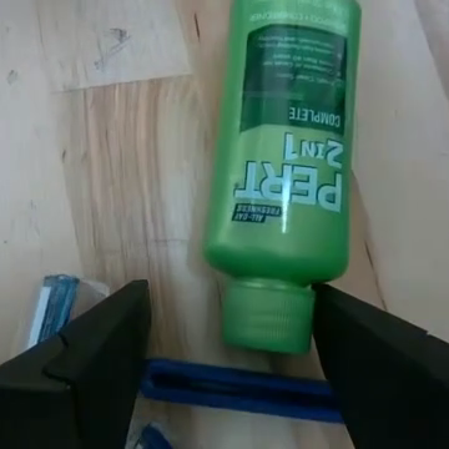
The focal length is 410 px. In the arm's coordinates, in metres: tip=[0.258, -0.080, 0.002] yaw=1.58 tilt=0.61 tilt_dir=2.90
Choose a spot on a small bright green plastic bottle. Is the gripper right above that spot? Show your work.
Small bright green plastic bottle: pixel (286, 164)
Going straight down, the gripper lands at: (230, 298)
Offset right in the image ≈ 0.008 m
Offset up in the image ≈ 0.031 m
Image right, in the arm's axes = (cos(yaw), sin(yaw)) = (cos(1.58), sin(1.58)) = (-0.009, 1.000)
Image up, in the arm's axes = (-sin(yaw), cos(yaw)) = (-1.000, -0.009)
Move = offset right × image right + offset up × image up = 0.008 × (-0.009, 1.000) + 0.031 × (-1.000, -0.009) = (-0.031, 0.008) m
Goal = tip + move = (0.258, -0.080) + (-0.031, 0.008) = (0.227, -0.072) m
Length of the move = √((-0.031)² + 0.008²) = 0.032 m
Lined up (within 0.02 m)? 0.032 ≥ 0.02, so no
